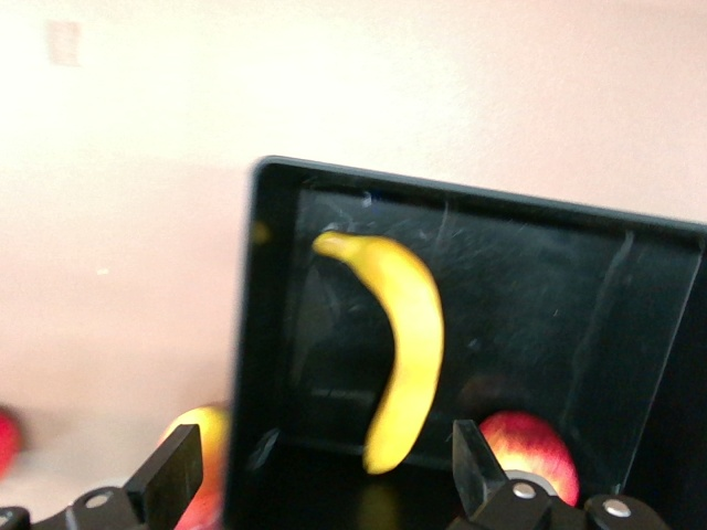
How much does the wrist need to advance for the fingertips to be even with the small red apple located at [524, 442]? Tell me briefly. Roughly 0.133 metres.
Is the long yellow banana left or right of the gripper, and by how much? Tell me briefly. Maybe 0.032 metres right.
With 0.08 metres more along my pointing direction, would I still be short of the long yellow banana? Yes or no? Yes.
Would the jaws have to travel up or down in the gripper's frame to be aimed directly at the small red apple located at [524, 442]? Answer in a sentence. The gripper should go down.
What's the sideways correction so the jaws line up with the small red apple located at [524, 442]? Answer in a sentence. That's 0.129 metres right.
